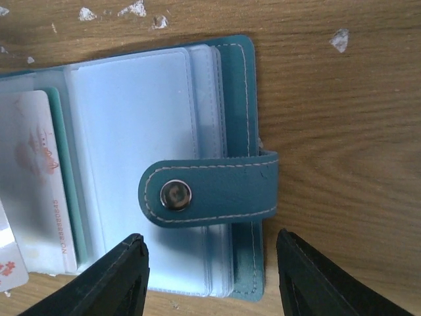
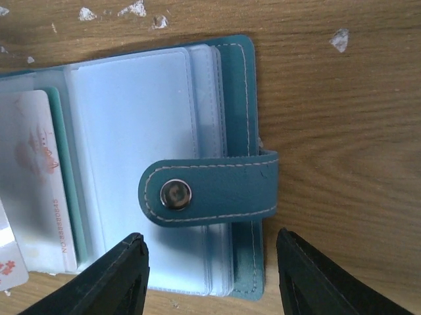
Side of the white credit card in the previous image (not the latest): left.
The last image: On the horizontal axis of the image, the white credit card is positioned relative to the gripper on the left.
